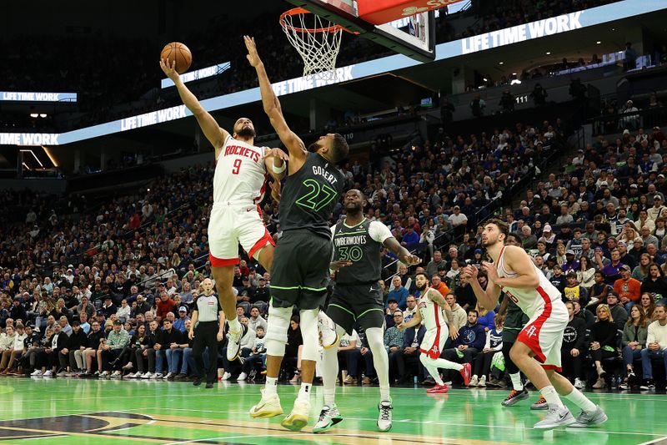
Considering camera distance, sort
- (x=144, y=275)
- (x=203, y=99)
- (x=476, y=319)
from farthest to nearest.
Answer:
(x=203, y=99) > (x=144, y=275) > (x=476, y=319)

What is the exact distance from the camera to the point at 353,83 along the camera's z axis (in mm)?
32000

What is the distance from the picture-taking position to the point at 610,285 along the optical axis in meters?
12.7

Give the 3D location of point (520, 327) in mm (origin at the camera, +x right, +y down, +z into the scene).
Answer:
(2196, 1232, 8461)

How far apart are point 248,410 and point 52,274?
75.2ft

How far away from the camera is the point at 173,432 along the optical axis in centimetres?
599

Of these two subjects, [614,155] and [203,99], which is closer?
[614,155]

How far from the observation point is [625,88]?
2398 centimetres

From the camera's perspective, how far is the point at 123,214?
3466 cm

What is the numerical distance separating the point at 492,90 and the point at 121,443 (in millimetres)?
25195

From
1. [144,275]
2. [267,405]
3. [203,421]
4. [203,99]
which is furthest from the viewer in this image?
[203,99]

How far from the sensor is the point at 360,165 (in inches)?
1117

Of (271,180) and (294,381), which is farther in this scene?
(294,381)

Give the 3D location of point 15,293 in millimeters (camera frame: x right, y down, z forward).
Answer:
(-11818, 2633, 26797)

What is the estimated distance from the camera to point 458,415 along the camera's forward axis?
7.45 m

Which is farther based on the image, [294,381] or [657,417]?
[294,381]

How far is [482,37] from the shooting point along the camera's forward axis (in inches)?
1072

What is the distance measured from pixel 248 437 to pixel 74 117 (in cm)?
4162

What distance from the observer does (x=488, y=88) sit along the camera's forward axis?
28.4m

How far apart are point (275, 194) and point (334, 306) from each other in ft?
3.96

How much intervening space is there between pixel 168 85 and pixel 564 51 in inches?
880

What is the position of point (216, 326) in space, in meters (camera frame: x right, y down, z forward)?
(-2.00, 1.78, 12.30)

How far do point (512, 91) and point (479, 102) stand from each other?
182cm
